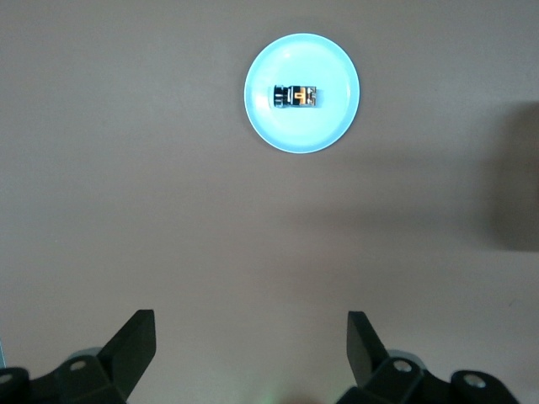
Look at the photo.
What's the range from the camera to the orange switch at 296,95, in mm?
510 mm.
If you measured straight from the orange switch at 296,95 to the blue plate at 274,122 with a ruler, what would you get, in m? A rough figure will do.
0.06 m.
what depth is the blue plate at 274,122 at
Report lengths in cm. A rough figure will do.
55 cm.
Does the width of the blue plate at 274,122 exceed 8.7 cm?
Yes.
